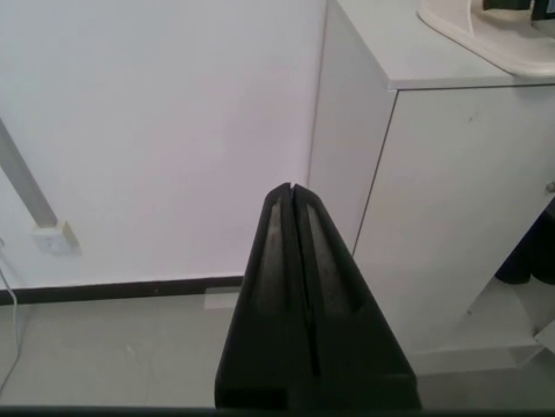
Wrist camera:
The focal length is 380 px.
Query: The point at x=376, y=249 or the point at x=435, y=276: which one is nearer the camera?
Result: The point at x=376, y=249.
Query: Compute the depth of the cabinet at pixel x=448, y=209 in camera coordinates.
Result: 0.465 metres.
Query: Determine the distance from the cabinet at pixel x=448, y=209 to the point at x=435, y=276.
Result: 0.161 metres.
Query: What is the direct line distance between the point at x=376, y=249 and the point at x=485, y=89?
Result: 0.231 metres.
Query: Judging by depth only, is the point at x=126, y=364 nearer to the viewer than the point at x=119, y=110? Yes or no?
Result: No.
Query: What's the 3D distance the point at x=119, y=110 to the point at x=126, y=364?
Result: 0.618 metres.
